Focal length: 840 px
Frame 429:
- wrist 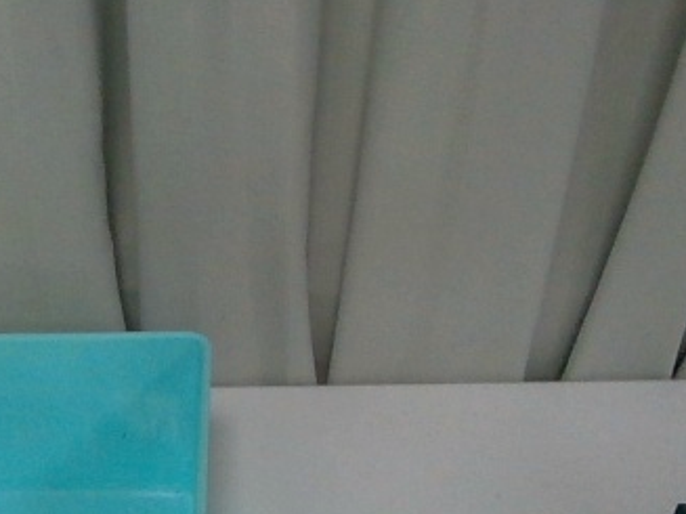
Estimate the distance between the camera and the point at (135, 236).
503 millimeters
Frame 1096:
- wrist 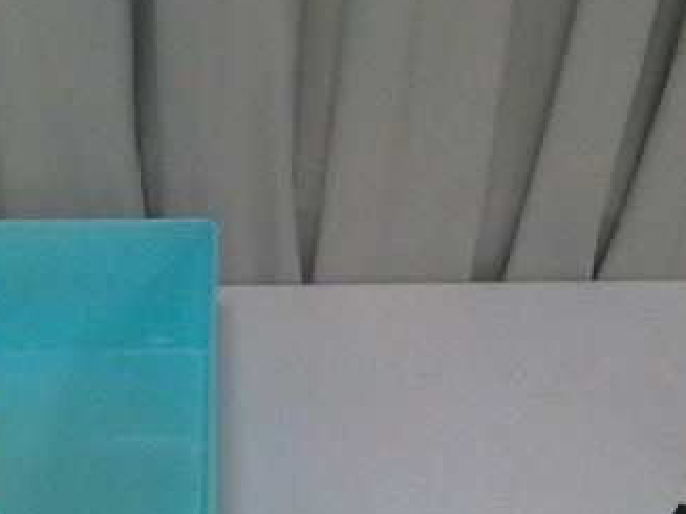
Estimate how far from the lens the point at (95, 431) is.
501 millimeters
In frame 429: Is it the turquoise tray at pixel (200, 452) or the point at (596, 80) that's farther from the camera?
the point at (596, 80)
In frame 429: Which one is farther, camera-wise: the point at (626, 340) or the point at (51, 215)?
the point at (626, 340)
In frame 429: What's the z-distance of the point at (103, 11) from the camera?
441 millimeters
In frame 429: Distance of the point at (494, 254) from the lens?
535 millimeters
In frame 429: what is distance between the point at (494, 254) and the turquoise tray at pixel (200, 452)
259 millimeters
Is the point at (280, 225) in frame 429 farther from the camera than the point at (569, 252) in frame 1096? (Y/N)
N
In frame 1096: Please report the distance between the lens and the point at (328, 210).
652 millimeters
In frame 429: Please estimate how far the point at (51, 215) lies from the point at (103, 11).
118 millimeters
